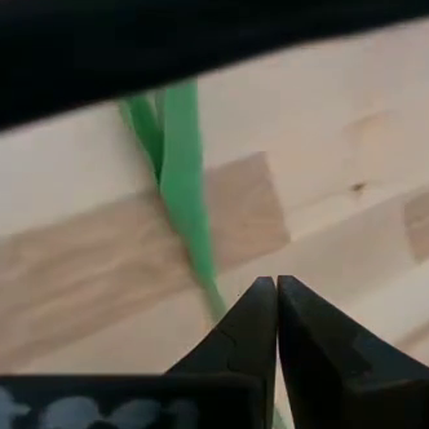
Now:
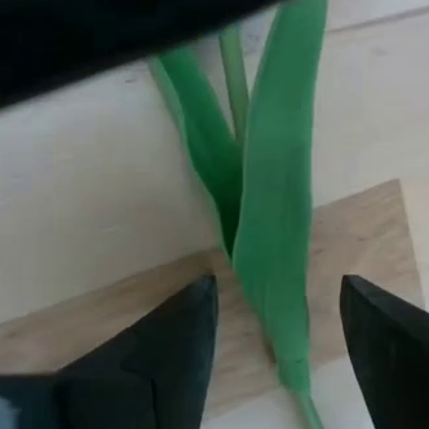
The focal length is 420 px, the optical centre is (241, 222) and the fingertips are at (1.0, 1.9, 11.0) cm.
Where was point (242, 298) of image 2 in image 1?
[166, 225]
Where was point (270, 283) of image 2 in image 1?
[184, 213]
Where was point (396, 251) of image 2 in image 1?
[265, 198]
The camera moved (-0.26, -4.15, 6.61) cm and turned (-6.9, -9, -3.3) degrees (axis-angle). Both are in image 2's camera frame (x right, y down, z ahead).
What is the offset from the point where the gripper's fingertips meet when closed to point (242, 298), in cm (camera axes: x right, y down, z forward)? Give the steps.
In image 1: (166, 225)
Lens distortion: small
Without the rotation = (166, 225) rotated by (6.9, 9, 3.3) degrees = (234, 172)
Shift in y = 172 − 298 = -126 px
Pixels from centre = 172 − 222 = -50 px
Depth = (focal length × move down − pixels from centre × move ahead) ÷ shift = (420 × (-4.15) − (-50) × 6.61) ÷ (-126) = (-1743 − (-330.5)) ÷ (-126) = -1412.5 ÷ (-126) = 11.2 cm
Right of the camera = (x − centre x) × depth ÷ focal length = (242 − 241) × 11.2 ÷ 420 = 0.0 cm
Down from the camera = (y − centre y) × depth ÷ focal length = (298 − 222) × 11.2 ÷ 420 = 2.0 cm
From the fingertips = (right, down, depth) − fingertips = (0.0, 2.0, 11.2) − (1.0, 1.9, 11.0) = (-1.0, 0.1, 0.2) cm
Would closing now pinch that exact spot? yes
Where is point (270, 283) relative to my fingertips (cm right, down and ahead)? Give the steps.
In image 1: (184, 213)
Lens distortion: small
Without the rotation = (184, 213) rotated by (6.9, 9, 3.3) degrees = (252, 161)
Shift in y = 161 − 283 = -122 px
Pixels from centre = 161 − 222 = -61 px
Depth = (focal length × move down − pixels from centre × move ahead) ÷ shift = (420 × (-4.15) − (-61) × 6.61) ÷ (-122) = (-1743 − (-403.21)) ÷ (-122) = -1339.79 ÷ (-122) = 11.0 cm
Right of the camera = (x − centre x) × depth ÷ focal length = (270 − 241) × 11.0 ÷ 420 = 0.8 cm
Down from the camera = (y − centre y) × depth ÷ focal length = (283 − 222) × 11.0 ÷ 420 = 1.6 cm
From the fingertips = (right, down, depth) − fingertips = (0.8, 1.6, 11.0) − (1.0, 1.9, 11.0) = (-0.2, -0.3, 0.0) cm
Would closing now pinch that exact spot? yes
